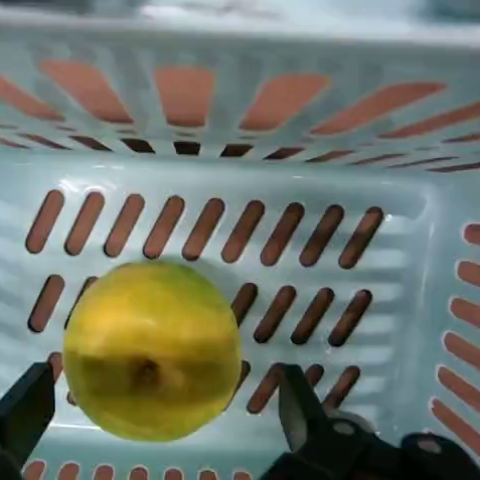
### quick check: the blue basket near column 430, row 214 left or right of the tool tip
right

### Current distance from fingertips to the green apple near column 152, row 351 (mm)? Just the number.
10

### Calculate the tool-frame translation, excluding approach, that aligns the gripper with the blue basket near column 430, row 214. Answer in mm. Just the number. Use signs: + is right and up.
137, 59

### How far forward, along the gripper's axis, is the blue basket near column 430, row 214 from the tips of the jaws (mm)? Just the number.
64

